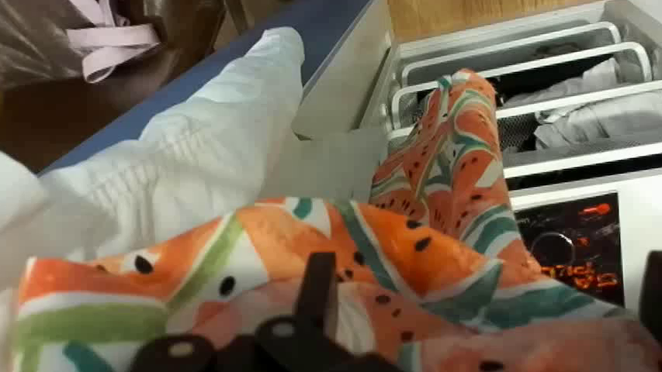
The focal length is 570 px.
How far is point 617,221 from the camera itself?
53.7 centimetres

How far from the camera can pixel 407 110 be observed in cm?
116.6

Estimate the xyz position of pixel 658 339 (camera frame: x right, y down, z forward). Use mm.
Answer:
(87, 41, 143)

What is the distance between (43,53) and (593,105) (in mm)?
953

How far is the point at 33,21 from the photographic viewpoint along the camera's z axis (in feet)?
3.527

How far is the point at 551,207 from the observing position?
0.545 meters

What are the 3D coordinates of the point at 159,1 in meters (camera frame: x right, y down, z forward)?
(-0.294, -0.319, 1.036)

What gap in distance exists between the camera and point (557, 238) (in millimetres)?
559

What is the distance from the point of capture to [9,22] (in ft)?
3.556

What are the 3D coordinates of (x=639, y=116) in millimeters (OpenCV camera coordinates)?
(418, -95, 742)

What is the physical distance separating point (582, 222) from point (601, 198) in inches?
1.27

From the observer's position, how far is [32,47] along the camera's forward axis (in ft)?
3.614

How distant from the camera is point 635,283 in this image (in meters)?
0.563

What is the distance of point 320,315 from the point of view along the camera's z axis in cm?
12.6
